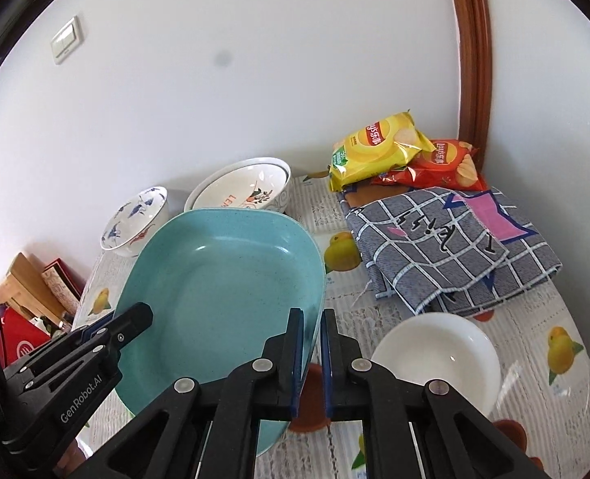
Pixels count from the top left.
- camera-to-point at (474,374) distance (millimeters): 160
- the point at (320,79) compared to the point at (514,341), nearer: point at (514,341)
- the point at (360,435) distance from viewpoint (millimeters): 181
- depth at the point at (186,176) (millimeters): 507
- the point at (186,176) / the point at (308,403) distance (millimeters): 493
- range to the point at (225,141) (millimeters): 470
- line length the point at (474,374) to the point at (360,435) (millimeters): 123
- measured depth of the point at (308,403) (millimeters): 207
